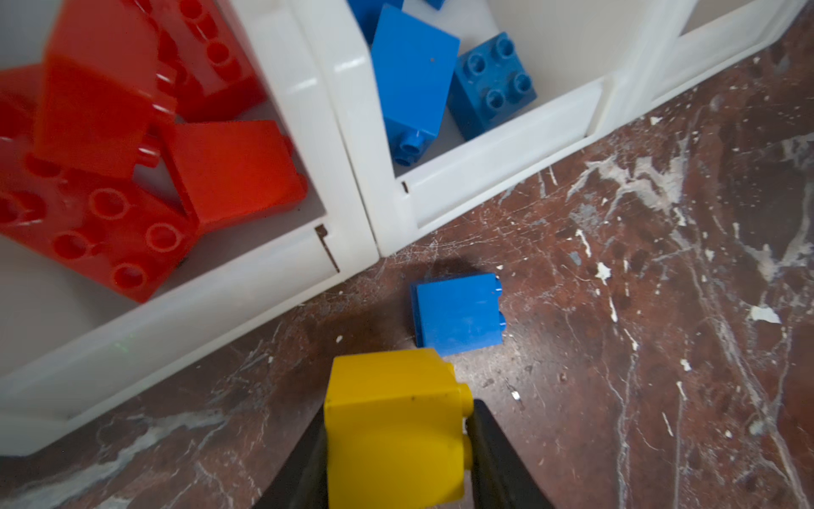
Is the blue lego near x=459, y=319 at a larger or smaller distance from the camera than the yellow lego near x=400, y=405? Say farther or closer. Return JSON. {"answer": "farther"}
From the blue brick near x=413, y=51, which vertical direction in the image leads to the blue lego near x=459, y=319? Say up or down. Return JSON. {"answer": "down"}
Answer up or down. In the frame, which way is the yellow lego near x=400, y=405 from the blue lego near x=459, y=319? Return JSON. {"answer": "down"}
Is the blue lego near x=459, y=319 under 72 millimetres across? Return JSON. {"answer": true}
